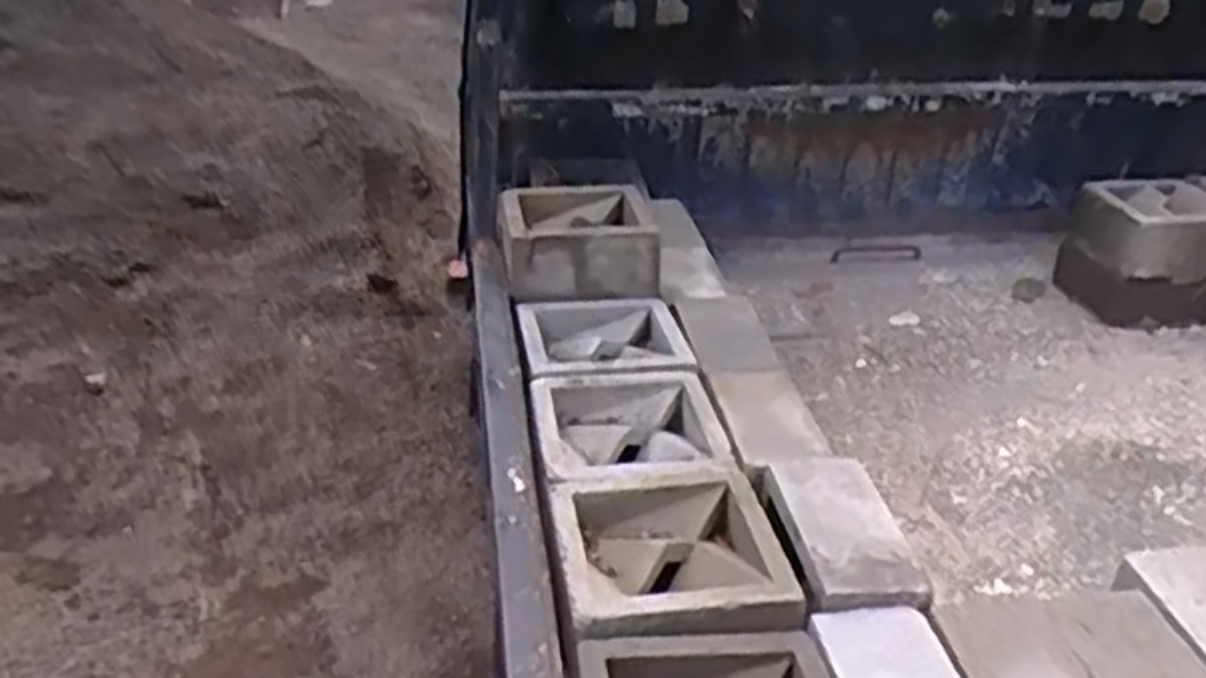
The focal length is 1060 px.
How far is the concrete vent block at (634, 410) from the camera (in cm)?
114.0
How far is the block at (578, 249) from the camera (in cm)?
147.5
